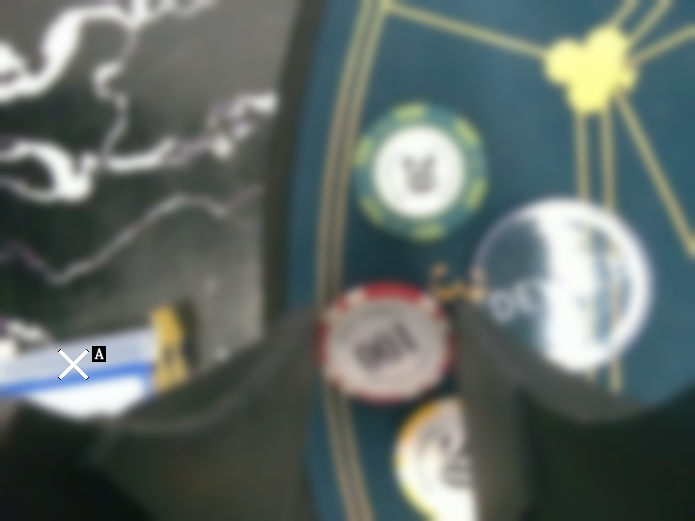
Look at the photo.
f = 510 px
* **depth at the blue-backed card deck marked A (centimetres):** 16.1
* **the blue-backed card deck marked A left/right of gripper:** left
